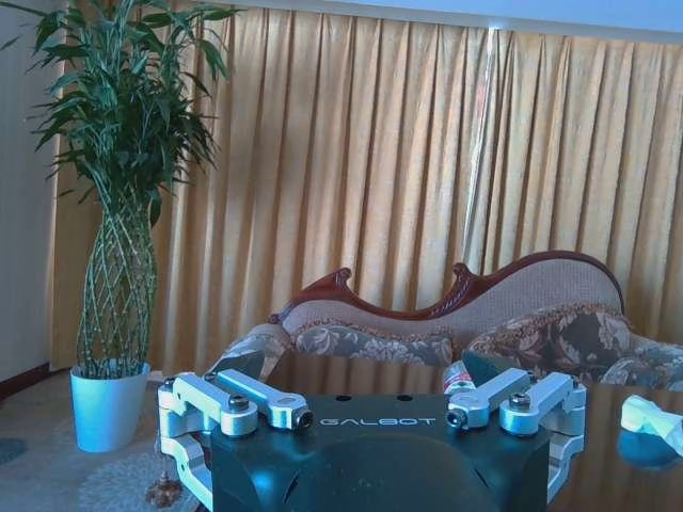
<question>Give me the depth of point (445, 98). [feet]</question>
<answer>8.2 ft</answer>
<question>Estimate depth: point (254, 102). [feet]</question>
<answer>8.3 ft</answer>
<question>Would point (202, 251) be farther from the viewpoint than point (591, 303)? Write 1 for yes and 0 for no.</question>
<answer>1</answer>
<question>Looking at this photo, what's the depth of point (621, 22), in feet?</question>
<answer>7.2 ft</answer>
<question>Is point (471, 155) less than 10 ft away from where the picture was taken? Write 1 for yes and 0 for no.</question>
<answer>1</answer>
